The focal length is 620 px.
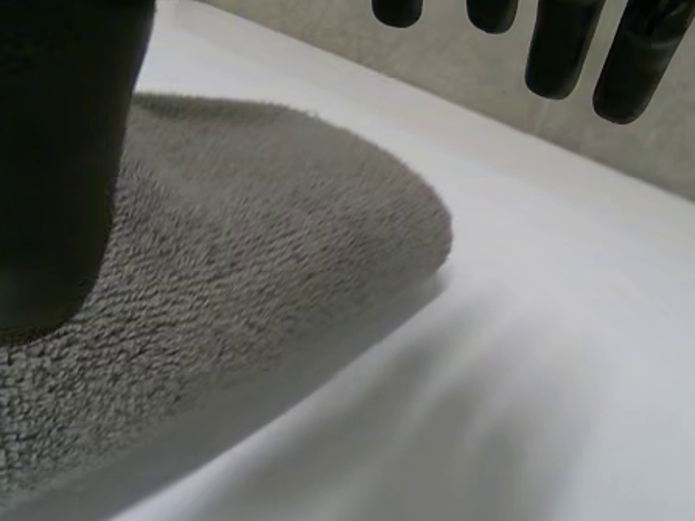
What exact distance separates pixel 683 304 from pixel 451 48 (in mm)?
422

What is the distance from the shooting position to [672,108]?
57.7 centimetres

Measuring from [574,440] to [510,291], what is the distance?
10.8 cm

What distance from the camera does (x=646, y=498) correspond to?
234mm

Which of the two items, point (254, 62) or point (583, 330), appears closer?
point (583, 330)

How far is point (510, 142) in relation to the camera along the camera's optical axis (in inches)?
24.58

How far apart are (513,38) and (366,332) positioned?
0.482 meters

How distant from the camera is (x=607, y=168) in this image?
2.041 feet

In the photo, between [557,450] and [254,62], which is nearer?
[557,450]

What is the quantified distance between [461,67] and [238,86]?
0.864 feet

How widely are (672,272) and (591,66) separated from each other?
10.96 inches

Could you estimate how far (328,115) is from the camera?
0.569m

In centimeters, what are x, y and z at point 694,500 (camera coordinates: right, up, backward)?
(13.8, -9.5, -23.8)

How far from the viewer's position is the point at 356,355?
0.271 m

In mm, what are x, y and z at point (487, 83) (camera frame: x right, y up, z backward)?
(158, 200, -680)

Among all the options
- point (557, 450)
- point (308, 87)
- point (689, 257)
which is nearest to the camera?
point (557, 450)

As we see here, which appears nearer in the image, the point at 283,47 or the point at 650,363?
the point at 650,363

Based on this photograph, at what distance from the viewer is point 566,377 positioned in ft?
0.944

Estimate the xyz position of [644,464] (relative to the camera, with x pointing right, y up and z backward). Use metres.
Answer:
(0.123, -0.085, -0.250)

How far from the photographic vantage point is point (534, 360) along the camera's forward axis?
294mm

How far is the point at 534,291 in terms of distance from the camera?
0.350 metres

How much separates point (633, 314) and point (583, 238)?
9.8 centimetres

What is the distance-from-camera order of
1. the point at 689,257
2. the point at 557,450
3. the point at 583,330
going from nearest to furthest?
the point at 557,450
the point at 583,330
the point at 689,257
